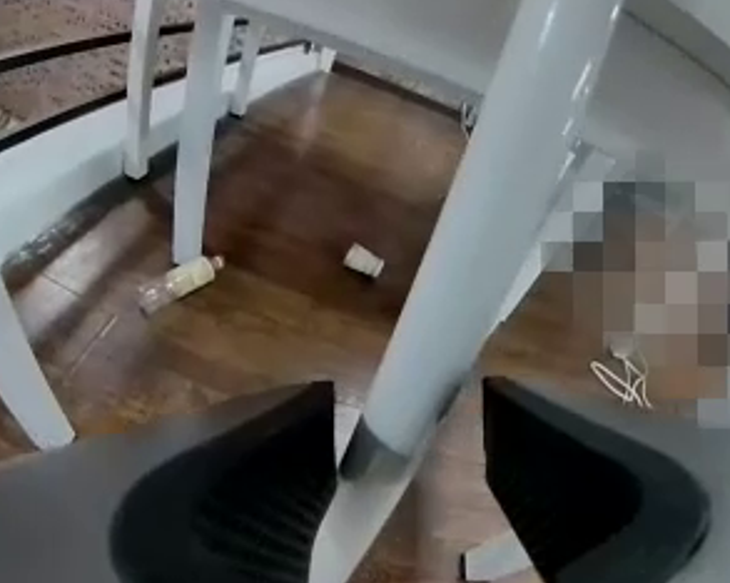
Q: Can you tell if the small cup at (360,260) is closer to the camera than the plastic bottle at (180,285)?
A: No.
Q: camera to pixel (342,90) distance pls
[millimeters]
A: 2346 mm.
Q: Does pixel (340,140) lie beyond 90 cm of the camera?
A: Yes.
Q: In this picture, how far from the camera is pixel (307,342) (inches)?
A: 34.7 in.
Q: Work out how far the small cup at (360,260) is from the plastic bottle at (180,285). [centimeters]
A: 48.1 cm.
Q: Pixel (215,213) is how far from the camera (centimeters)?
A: 107.5 cm.
